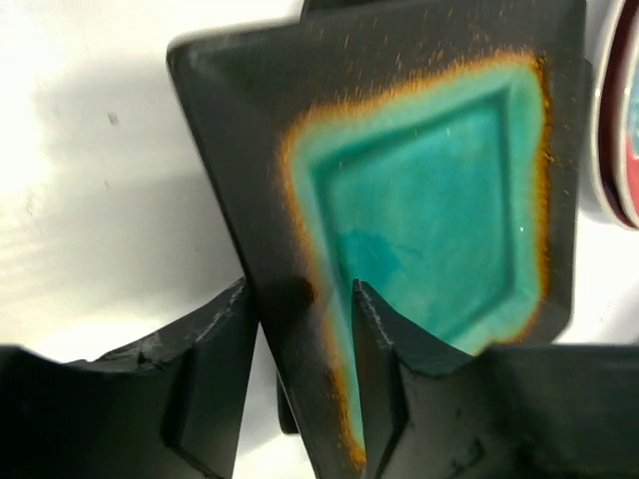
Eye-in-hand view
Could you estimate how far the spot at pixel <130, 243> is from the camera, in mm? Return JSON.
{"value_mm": 147}
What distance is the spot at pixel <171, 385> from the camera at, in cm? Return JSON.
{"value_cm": 6.3}
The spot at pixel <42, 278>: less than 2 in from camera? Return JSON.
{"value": false}
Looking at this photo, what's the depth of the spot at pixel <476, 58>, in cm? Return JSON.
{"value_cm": 17.3}
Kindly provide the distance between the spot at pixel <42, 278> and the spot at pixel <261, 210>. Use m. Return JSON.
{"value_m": 0.081}
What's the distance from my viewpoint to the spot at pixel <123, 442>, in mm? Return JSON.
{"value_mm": 54}
